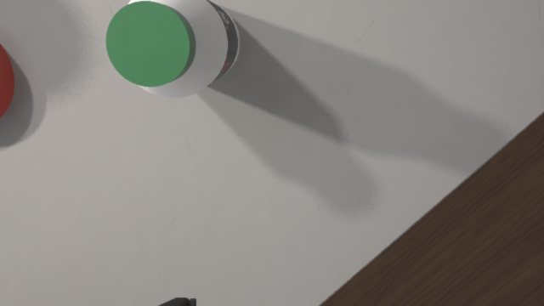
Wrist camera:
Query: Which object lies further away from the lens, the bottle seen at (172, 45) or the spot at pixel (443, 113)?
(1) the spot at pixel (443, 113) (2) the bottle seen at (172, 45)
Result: (1) the spot at pixel (443, 113)
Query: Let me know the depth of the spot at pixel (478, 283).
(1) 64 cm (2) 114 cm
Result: (2) 114 cm
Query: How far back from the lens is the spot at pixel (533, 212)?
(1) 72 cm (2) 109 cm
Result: (2) 109 cm
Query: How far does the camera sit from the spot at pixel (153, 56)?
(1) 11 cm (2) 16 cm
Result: (2) 16 cm
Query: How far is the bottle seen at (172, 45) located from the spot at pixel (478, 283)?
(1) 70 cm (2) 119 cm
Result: (2) 119 cm
